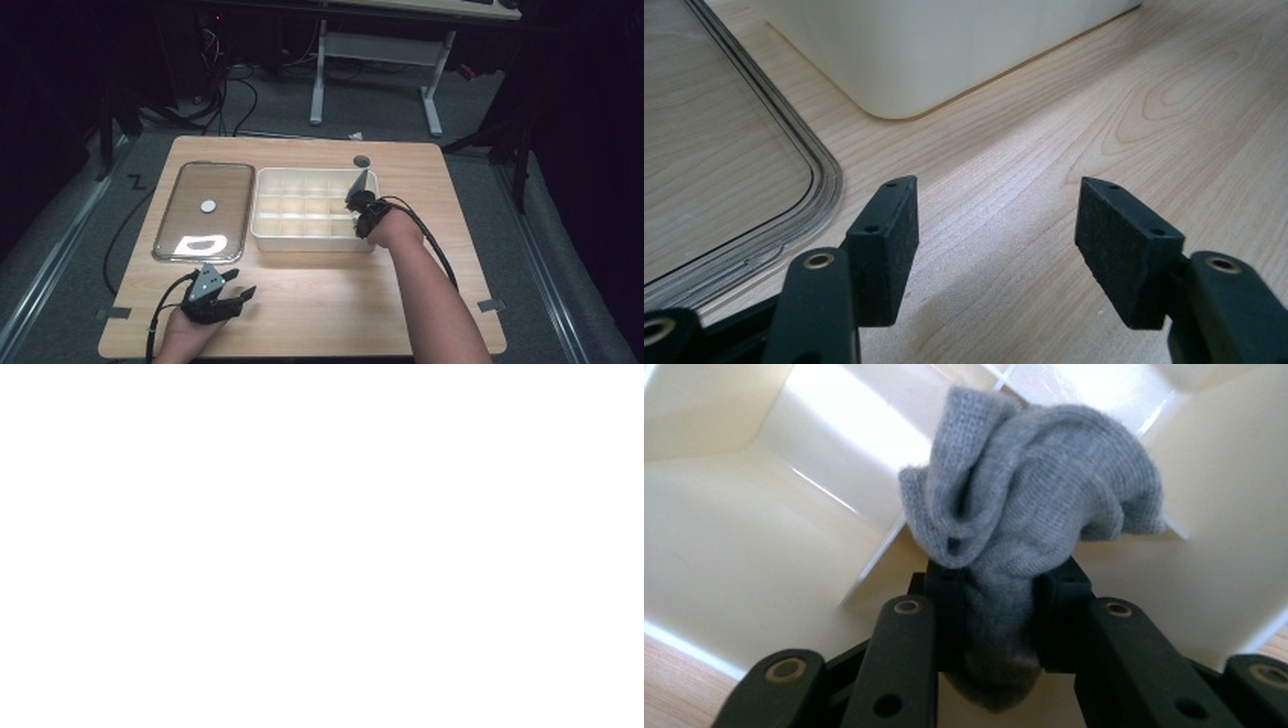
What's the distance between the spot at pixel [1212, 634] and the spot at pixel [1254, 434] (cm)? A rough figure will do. Roughly 5 centimeters in a straight line.
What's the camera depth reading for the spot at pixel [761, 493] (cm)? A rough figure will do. Somewhere near 10 centimeters.
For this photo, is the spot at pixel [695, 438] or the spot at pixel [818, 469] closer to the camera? Looks like the spot at pixel [695, 438].
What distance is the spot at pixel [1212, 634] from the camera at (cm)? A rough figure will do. I'd estimate 6 centimeters.
